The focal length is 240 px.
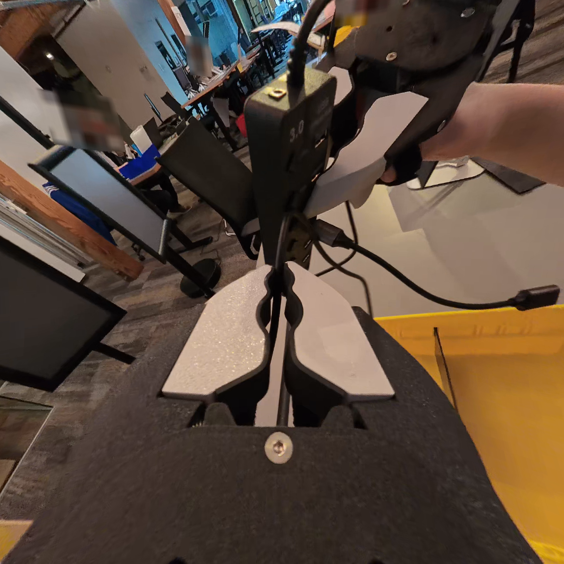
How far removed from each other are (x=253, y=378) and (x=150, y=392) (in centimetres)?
2.7

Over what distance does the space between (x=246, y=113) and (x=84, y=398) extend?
248.9 cm

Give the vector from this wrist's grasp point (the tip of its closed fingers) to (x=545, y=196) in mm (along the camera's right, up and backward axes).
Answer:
(500, 153, -305)

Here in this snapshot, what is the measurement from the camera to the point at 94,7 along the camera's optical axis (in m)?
4.617

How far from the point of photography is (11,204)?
1.918 metres

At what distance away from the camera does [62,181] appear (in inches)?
19.07

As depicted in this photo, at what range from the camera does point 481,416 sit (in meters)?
0.301

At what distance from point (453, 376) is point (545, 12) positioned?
153.65 inches

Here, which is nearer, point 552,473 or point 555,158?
point 555,158

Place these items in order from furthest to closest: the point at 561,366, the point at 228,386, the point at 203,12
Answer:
the point at 203,12, the point at 561,366, the point at 228,386

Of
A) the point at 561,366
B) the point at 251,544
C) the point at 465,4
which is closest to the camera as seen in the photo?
the point at 251,544

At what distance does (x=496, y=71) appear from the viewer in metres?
1.944

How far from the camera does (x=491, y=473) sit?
10.63 inches

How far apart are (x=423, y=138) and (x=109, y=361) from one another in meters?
2.498

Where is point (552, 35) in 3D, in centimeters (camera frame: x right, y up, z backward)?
(221.3, 202.0, -193.8)

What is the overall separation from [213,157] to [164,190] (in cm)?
186.1

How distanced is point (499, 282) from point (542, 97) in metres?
0.307

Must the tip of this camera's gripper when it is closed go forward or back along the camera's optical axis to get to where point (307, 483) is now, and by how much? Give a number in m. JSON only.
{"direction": "back", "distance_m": 0.099}

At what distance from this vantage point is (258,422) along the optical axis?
0.422 m

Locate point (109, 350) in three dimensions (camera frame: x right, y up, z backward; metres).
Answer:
(-0.499, -0.198, -0.684)

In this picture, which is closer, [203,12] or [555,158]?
[555,158]

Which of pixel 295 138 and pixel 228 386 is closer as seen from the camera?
pixel 228 386

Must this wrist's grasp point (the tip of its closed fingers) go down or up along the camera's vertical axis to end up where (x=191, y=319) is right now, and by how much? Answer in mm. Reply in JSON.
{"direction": "down", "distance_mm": 22}

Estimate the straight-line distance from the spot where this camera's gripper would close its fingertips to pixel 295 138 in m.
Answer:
0.068

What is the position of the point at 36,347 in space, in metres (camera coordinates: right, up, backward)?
(-0.571, -0.153, -0.550)

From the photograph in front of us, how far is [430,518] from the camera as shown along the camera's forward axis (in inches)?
1.61

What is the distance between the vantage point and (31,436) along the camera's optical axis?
6.001 feet
